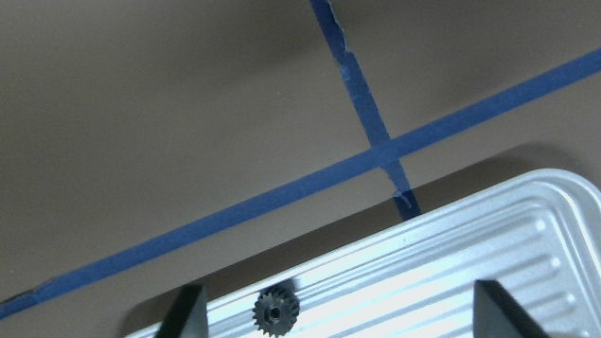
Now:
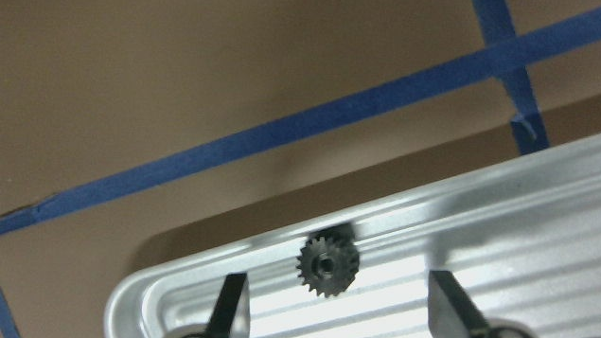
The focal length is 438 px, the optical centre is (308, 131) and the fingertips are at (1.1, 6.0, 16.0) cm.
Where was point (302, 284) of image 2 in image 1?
[257, 330]
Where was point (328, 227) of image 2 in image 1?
[275, 284]
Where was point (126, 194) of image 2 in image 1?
[113, 273]
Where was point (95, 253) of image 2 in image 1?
[89, 323]
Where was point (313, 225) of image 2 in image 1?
[264, 284]
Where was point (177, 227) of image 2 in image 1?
[157, 296]
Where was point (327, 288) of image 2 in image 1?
[276, 330]
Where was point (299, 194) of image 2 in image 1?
[250, 261]
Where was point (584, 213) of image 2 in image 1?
[447, 256]
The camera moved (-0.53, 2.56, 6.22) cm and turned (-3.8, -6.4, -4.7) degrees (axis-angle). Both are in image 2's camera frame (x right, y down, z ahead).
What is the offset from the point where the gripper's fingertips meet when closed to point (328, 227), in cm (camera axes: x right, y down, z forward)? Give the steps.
Match in image 1: (275, 284)
Lens distortion: small
With the camera's turn undone = (275, 284) rotated by (3.8, 6.4, 4.7) degrees = (313, 250)
Parallax in y = 250 - 227 = 23 px
Pixels from centre = 250 - 131 = 119 px
Depth = (focal length * move down - pixels from centre * move ahead) / parallax = (438 * 2.56 - 119 * 6.22) / 23 = (1121.28 - 740.18) / 23 = 381.1 / 23 = 16.6 cm
Right of the camera = (x - centre x) * depth / focal length = (328 - 308) * 16.6 / 438 = 0.8 cm
Down from the camera = (y - centre y) * depth / focal length = (227 - 131) * 16.6 / 438 = 3.6 cm
Offset = (right, down, depth) - fingertips = (0.8, 3.6, 16.6) - (1.1, 6.0, 16.0) = (-0.3, -2.4, 0.6) cm
Would closing now pinch that exact spot? no
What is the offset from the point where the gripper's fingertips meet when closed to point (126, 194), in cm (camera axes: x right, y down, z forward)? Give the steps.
Match in image 1: (113, 273)
Lens distortion: small
With the camera's turn undone = (113, 273) rotated by (3.8, 6.4, 4.7) degrees = (163, 223)
Parallax in x = 163 - 126 = 37 px
Pixels from centre = 163 - 308 = -145 px
Depth = (focal length * move right - pixels from centre * move ahead) / parallax = (438 * (-0.53) - (-145) * 6.22) / 37 = (-232.14 - (-901.9)) / 37 = 669.76 / 37 = 18.1 cm
Right of the camera = (x - centre x) * depth / focal length = (126 - 308) * 18.1 / 438 = -7.5 cm
Down from the camera = (y - centre y) * depth / focal length = (194 - 131) * 18.1 / 438 = 2.6 cm
Offset = (right, down, depth) - fingertips = (-7.5, 2.6, 18.1) - (1.1, 6.0, 16.0) = (-8.6, -3.4, 2.1) cm
Would closing now pinch that exact spot? no
